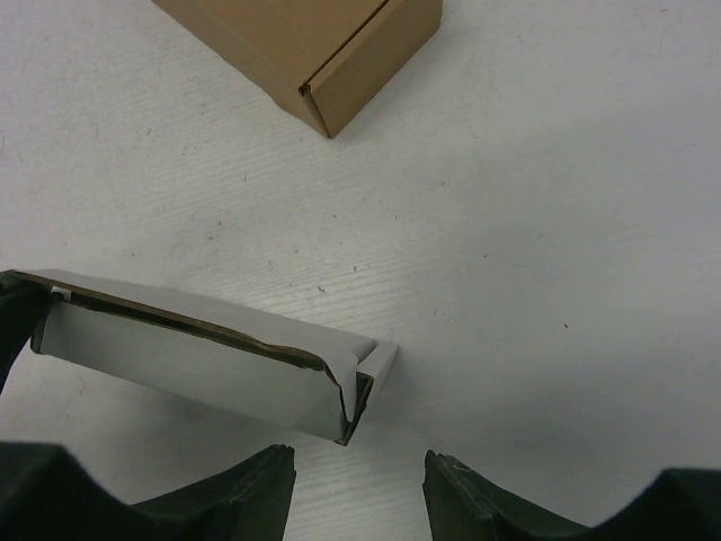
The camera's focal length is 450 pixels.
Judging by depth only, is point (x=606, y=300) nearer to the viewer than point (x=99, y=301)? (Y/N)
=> N
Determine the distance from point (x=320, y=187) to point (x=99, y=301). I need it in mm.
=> 124 mm
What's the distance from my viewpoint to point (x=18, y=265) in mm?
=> 266 mm
